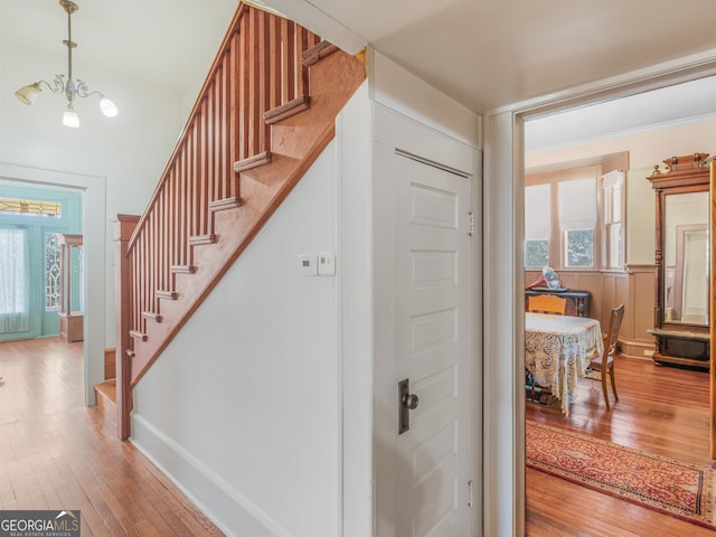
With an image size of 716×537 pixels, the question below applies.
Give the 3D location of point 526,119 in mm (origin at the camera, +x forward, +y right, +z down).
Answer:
(1631, 739, -656)

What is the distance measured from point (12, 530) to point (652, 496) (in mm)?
3473

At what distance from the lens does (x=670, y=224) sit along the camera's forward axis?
441 centimetres

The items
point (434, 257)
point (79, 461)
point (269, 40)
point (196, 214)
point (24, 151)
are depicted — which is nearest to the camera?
point (434, 257)

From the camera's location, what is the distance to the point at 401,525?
1.28m

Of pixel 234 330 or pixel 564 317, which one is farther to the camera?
pixel 564 317

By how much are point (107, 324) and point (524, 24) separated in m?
4.32

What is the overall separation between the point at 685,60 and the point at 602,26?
423 mm

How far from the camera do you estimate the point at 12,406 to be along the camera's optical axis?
3.53m

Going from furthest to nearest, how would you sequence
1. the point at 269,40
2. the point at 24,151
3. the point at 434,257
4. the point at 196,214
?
1. the point at 24,151
2. the point at 196,214
3. the point at 269,40
4. the point at 434,257

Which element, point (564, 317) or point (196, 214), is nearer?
point (196, 214)

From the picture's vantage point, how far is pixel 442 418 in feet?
4.89

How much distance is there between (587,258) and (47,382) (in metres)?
7.55

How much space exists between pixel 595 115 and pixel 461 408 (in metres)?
4.04

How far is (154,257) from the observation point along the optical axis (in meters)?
2.57

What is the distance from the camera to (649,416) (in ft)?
10.4

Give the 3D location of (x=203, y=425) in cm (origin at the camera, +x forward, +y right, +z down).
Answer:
(211, -88, 89)

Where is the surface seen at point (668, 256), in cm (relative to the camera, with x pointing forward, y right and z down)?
(444, 371, -14)

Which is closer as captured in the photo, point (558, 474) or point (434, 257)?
point (434, 257)

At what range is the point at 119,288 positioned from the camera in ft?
9.65

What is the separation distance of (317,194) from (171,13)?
2.78 m

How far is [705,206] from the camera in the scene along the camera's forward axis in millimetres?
4176

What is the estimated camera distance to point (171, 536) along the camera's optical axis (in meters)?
1.86
